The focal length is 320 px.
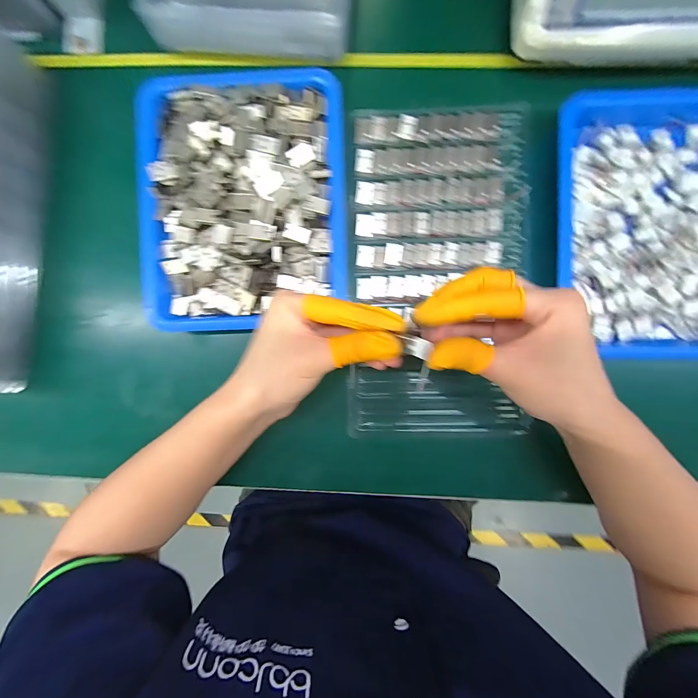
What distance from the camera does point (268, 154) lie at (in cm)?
25.6

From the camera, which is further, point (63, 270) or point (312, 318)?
point (63, 270)

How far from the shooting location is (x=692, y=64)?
26.4 centimetres

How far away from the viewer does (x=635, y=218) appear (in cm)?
27.1

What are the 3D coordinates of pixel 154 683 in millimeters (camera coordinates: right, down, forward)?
(-103, 176, 167)

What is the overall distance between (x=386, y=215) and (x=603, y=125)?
0.201 metres

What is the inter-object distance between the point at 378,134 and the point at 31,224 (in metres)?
0.325

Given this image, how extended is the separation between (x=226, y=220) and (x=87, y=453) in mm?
257

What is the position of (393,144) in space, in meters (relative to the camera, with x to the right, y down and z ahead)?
(0.040, -0.182, 0.281)

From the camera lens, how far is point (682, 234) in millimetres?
264

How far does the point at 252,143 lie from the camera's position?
0.842ft

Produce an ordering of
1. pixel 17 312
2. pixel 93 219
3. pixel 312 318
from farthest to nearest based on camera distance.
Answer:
pixel 93 219 > pixel 17 312 > pixel 312 318

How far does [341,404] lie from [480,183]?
0.231m

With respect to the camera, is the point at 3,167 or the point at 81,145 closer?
the point at 3,167

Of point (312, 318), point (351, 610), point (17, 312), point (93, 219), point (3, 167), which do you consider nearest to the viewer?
point (312, 318)

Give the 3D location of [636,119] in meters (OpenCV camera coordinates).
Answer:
(0.252, -0.201, 0.277)

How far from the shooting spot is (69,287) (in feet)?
1.071

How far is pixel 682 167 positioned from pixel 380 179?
0.837ft

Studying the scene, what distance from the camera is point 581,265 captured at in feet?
0.897

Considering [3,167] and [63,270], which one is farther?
[63,270]

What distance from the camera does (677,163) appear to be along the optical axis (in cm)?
26.9

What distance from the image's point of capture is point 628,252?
27.0 centimetres

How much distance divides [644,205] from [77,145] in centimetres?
53.0
